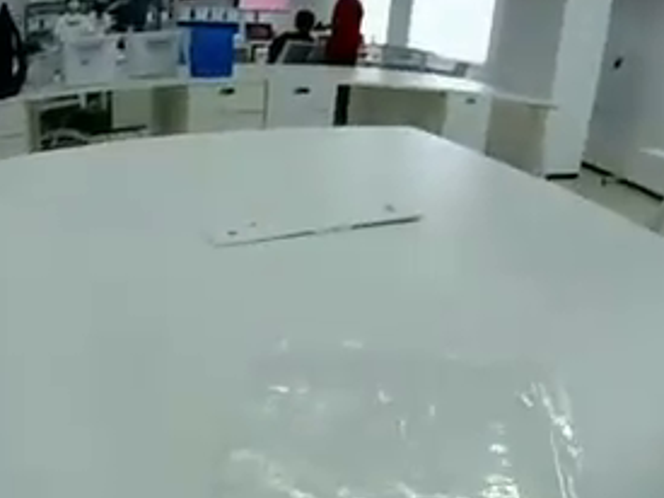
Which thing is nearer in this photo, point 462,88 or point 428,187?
point 428,187

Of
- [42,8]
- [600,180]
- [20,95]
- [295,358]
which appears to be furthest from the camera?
[42,8]

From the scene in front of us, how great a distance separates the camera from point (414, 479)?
0.289 metres

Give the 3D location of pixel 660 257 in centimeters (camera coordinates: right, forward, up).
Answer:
(53.0, 70.9, 0.0)

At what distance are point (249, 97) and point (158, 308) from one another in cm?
241.7

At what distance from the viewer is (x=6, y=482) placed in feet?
0.803

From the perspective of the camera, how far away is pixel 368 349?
41.6cm

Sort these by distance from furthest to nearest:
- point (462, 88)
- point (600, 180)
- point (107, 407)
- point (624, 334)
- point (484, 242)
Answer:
1. point (600, 180)
2. point (462, 88)
3. point (484, 242)
4. point (624, 334)
5. point (107, 407)

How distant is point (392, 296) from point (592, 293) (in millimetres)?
258

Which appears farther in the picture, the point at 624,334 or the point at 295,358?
the point at 624,334

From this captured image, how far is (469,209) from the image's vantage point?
786 millimetres

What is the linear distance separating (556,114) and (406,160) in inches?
154.74

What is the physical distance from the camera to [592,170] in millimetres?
4911

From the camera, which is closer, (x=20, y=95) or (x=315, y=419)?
(x=315, y=419)

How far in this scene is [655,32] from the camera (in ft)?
13.606

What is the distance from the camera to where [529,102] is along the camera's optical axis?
3.901 metres

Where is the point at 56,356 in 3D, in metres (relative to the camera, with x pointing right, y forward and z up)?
(-0.224, 0.365, -0.080)

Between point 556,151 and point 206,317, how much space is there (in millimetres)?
4714

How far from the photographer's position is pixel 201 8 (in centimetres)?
588.3

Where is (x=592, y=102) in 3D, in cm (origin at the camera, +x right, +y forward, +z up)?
(251.3, 443.5, 150.7)

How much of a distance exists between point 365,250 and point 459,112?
3.084m

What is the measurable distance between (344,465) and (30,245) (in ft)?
1.542

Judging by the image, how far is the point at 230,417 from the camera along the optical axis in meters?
0.328
